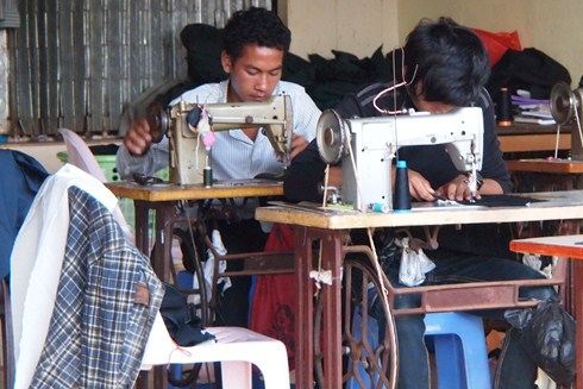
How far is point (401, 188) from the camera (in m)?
5.819
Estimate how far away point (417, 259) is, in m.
6.191
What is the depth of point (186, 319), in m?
5.207
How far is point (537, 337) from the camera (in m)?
5.819
